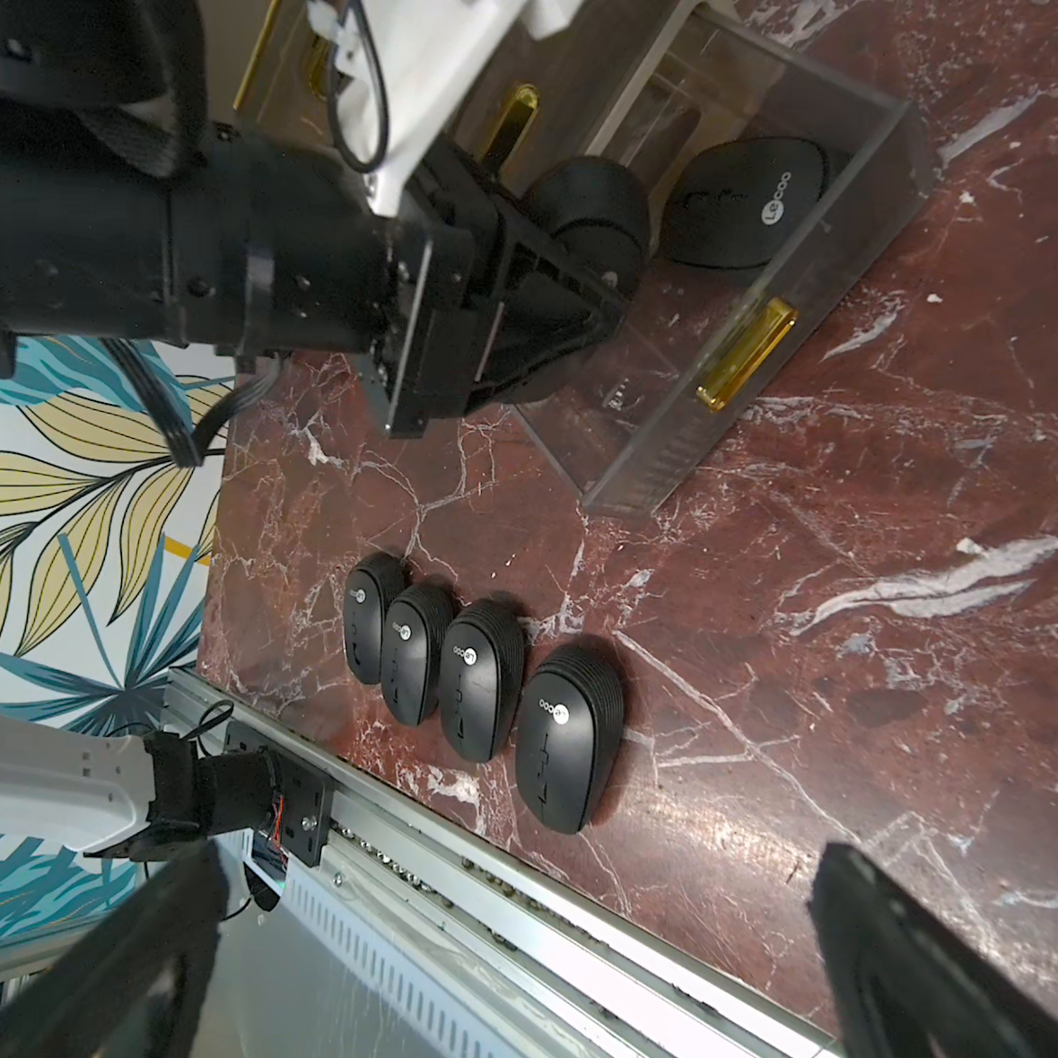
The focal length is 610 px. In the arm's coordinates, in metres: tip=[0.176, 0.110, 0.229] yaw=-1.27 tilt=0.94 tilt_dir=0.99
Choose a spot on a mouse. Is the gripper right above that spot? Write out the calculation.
Mouse: at (572, 697)
Spot straight below the gripper: (855, 745)
Gap right in the picture ≈ -0.130 m
Gap up in the picture ≈ 0.015 m
Picture right, in the arm's axes = (cos(yaw), sin(yaw)) = (cos(-1.27), sin(-1.27)) = (0.296, -0.955)
Picture up, in the arm's axes = (-sin(yaw), cos(yaw)) = (0.955, 0.296)
Move = gap right · picture right + gap up · picture up = -0.130 · (0.296, -0.955) + 0.015 · (0.955, 0.296) = (-0.024, 0.129) m
New position = tip + move = (0.176, 0.110) + (-0.024, 0.129) = (0.152, 0.239) m
Distance to move = √((-0.024)² + 0.129²) = 0.131 m
Lined up (within 0.02 m)? 0.131 ≥ 0.02, so no
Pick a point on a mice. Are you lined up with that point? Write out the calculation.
Mice: at (752, 185)
Spot straight below the gripper: (855, 745)
Gap right in the picture ≈ -0.008 m
Gap up in the picture ≈ 0.231 m
Picture right, in the arm's axes = (cos(yaw), sin(yaw)) = (cos(-1.27), sin(-1.27)) = (0.296, -0.955)
Picture up, in the arm's axes = (-sin(yaw), cos(yaw)) = (0.955, 0.296)
Move = gap right · picture right + gap up · picture up = -0.008 · (0.296, -0.955) + 0.231 · (0.955, 0.296) = (0.218, 0.076) m
New position = tip + move = (0.176, 0.110) + (0.218, 0.076) = (0.394, 0.186) m
Distance to move = √(0.218² + 0.076²) = 0.231 m
Lined up (within 0.02 m)? 0.231 ≥ 0.02, so no
